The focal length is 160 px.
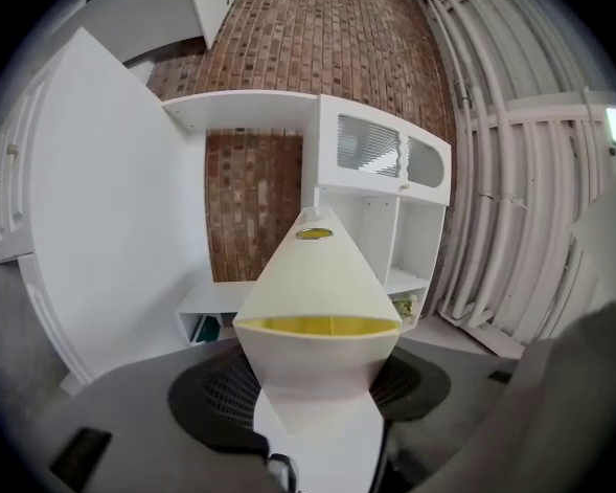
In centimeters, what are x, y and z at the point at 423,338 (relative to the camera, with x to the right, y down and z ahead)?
(99.5, 79.3, 106.2)

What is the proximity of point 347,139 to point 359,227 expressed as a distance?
0.458 m

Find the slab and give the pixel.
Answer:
(315, 288)

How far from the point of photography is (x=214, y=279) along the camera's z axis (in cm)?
79.3

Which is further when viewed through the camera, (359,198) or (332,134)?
(359,198)

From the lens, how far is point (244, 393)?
0.061 meters

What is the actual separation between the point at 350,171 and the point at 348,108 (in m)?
0.224

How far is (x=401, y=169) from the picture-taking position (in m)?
0.512

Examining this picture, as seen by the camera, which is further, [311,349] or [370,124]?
[370,124]

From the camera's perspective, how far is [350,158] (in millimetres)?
474

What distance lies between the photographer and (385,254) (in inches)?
25.19

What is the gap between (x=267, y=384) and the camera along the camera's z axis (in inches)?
2.58

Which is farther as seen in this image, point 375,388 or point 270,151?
point 270,151

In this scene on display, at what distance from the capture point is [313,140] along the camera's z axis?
492 mm

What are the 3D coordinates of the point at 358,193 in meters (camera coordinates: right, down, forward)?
(0.209, -0.226, 0.633)

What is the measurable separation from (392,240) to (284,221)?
51.3cm

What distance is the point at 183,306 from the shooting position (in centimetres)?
50.8

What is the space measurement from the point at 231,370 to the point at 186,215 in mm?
773
